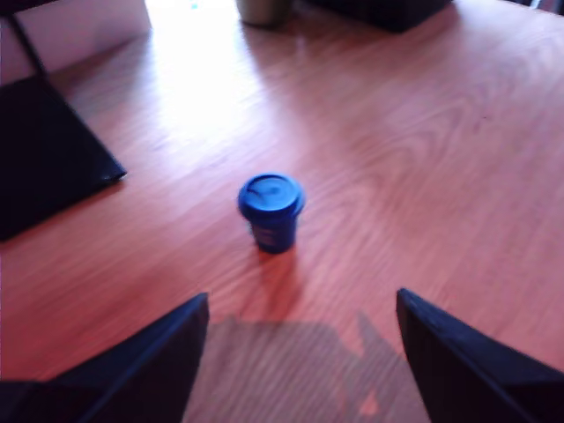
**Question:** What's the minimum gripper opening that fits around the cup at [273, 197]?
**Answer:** 0.032 meters.

